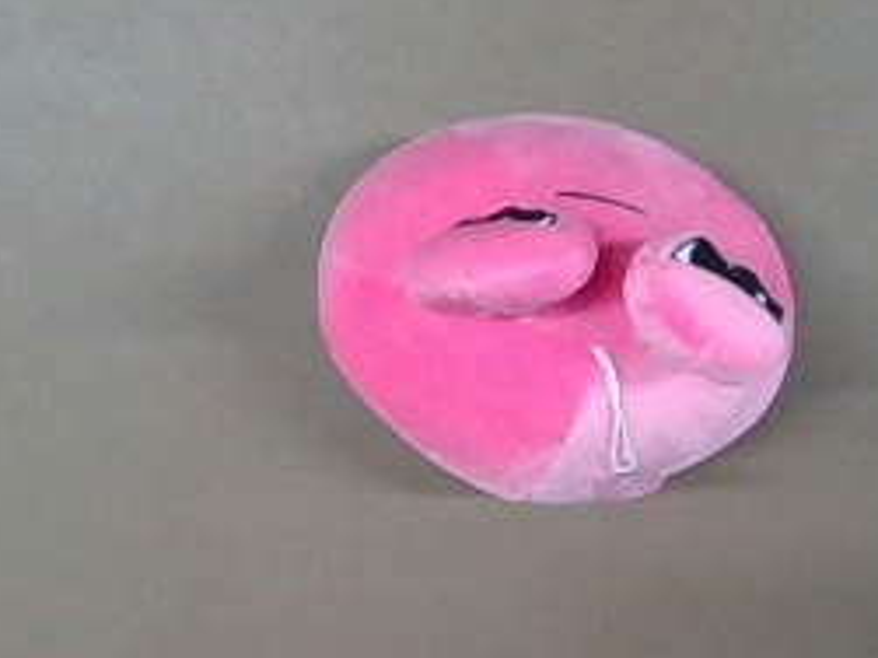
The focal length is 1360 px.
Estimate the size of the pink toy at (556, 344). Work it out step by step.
Real size ≈ 14.3 cm
Endpoints: (556, 117), (556, 498)
Size in the image = 498 − 117 = 381 px
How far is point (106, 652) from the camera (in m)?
0.634
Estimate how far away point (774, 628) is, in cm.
61.7
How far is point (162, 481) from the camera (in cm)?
61.8
